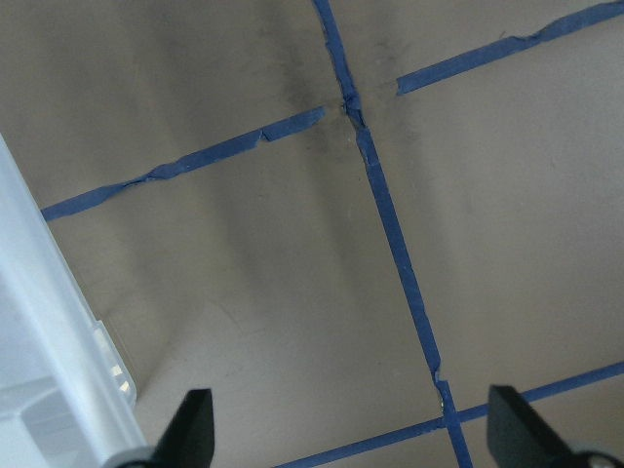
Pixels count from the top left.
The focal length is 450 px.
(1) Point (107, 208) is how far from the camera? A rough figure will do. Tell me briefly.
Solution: Seen from the camera, point (107, 208) lies at a depth of 11 in.
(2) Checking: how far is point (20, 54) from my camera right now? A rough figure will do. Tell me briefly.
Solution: Point (20, 54) sits 10 in from the camera.
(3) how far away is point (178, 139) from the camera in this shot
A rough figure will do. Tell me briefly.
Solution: Looking through the camera, point (178, 139) is about 11 in away.
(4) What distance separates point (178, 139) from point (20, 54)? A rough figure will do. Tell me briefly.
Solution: The direct distance between point (178, 139) and point (20, 54) works out to 4 in.
